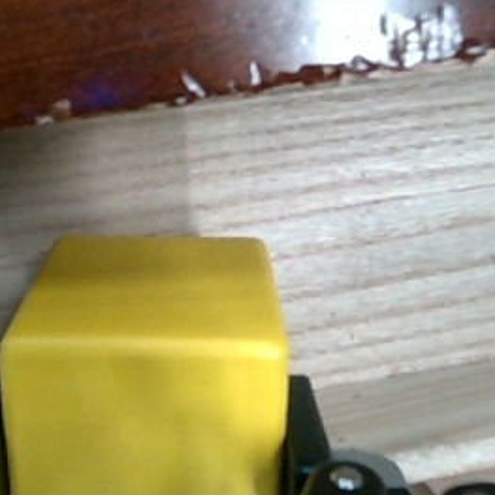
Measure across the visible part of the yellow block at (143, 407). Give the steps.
Actual size ≈ 5.0 cm
Endpoints: (4, 407), (285, 407)
Apparent size = 285 - 4 = 281 px
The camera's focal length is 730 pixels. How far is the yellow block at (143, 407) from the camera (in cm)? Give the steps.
Distance from the camera = focal length * actual size / apparent size = 730 * 5.0 / 281 = 13.0 cm
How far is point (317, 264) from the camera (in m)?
0.22
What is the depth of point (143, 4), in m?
0.12
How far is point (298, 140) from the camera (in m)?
0.21
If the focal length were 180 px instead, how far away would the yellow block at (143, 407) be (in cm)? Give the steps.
Distance from the camera = focal length * actual size / apparent size = 180 * 5.0 / 281 = 3.2 cm
